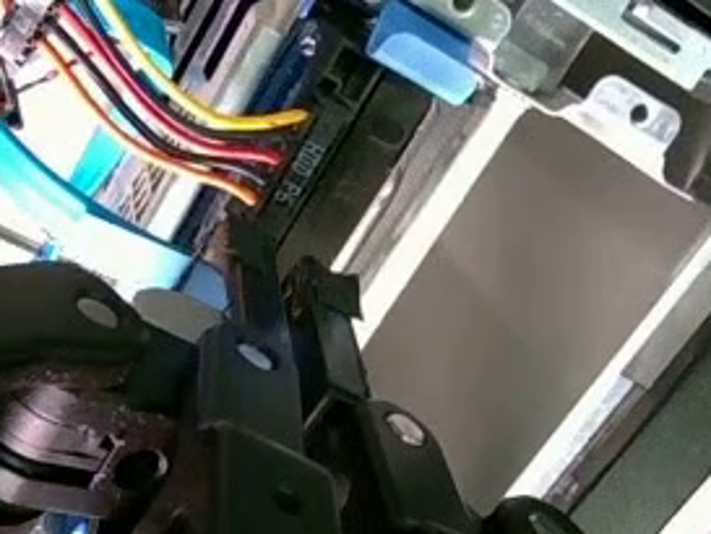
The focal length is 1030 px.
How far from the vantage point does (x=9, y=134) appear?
0.145m

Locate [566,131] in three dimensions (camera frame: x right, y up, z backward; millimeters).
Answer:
(52, 34, -275)

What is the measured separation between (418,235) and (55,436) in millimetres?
92

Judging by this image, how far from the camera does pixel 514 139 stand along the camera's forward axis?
0.981 ft

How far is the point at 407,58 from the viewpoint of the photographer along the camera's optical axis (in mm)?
162

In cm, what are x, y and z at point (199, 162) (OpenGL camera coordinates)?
(-2.5, 1.7, -16.6)

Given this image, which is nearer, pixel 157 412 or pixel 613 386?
pixel 157 412

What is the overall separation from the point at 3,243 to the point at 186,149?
0.174 meters

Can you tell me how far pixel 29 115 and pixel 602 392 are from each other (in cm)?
19.4

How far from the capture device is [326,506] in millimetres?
94

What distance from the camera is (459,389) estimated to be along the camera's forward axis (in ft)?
0.877

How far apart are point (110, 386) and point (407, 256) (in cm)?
8.5

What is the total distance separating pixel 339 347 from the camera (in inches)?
5.68

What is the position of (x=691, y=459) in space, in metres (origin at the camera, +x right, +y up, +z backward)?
(0.059, -0.034, -0.190)

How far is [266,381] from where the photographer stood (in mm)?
117

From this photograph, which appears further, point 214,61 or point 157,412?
point 214,61

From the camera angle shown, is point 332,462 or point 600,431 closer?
point 332,462

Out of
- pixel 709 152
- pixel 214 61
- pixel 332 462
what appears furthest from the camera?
pixel 214 61

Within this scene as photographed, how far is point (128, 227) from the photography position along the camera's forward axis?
0.488 feet

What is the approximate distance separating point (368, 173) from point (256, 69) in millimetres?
25

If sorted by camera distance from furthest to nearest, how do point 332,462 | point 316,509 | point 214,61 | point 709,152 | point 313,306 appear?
point 214,61
point 709,152
point 313,306
point 332,462
point 316,509

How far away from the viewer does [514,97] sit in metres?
0.177

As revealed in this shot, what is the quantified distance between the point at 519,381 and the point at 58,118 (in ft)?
0.519
